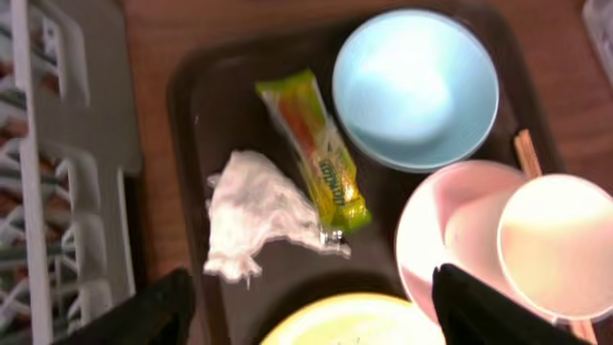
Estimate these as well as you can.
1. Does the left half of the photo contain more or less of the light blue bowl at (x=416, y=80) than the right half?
Less
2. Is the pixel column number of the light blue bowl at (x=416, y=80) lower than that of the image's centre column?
No
